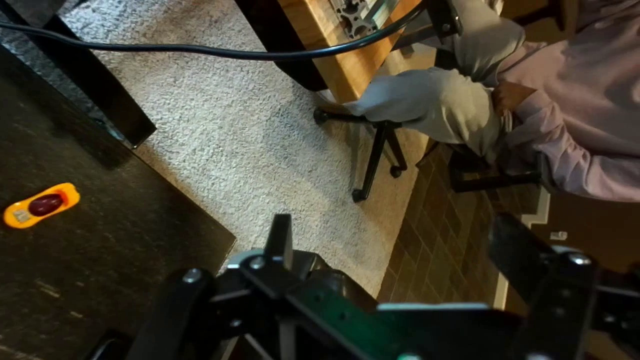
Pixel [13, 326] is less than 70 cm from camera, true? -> Yes.
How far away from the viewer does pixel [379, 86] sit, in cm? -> About 106.8 cm.
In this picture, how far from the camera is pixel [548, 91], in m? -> About 1.063 m.
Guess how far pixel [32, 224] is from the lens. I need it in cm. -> About 43.5 cm.
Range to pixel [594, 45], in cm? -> About 102.4 cm.
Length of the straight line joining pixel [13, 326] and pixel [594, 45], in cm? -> About 137.8 cm.
